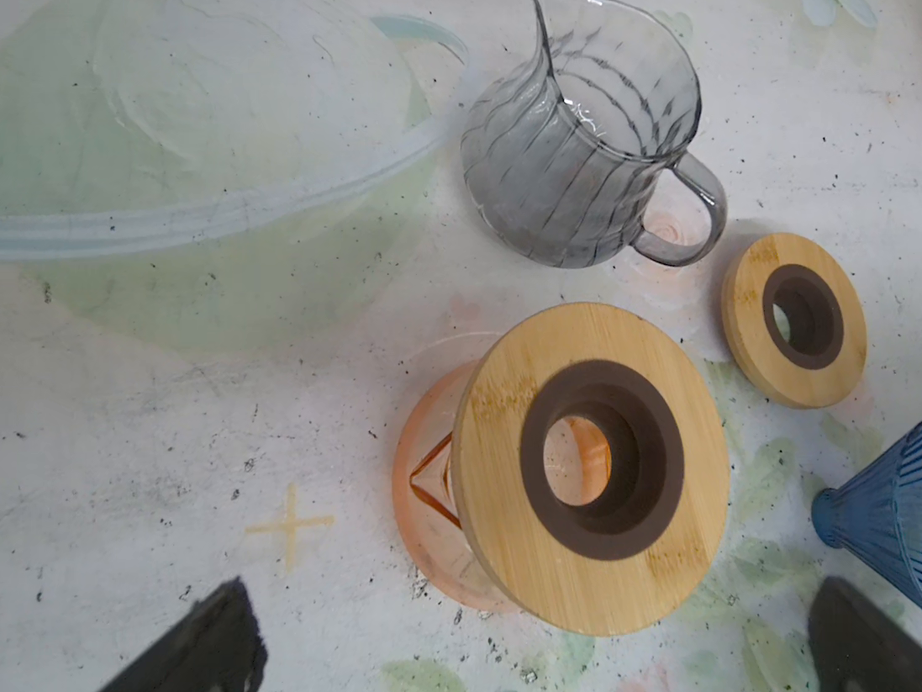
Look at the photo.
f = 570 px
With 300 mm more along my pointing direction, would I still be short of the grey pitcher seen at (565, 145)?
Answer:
no
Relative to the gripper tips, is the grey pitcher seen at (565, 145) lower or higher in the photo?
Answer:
higher
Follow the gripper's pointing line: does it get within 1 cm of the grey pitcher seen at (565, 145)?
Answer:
no
